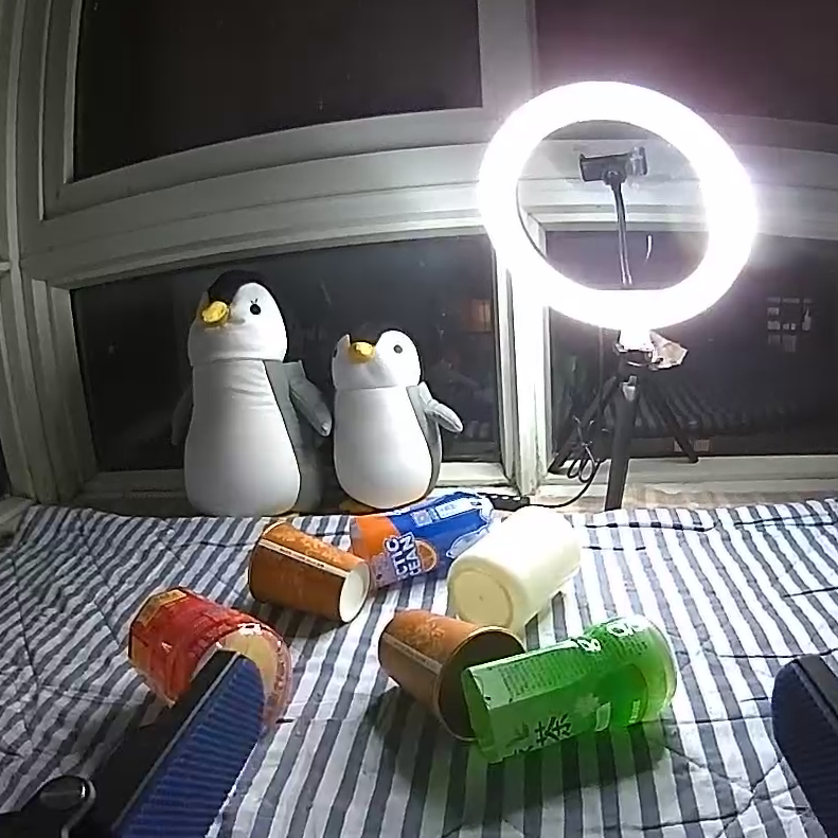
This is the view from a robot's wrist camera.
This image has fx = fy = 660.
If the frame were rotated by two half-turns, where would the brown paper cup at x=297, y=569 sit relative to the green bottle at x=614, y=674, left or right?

left

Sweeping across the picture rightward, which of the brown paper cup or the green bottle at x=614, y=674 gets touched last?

the green bottle

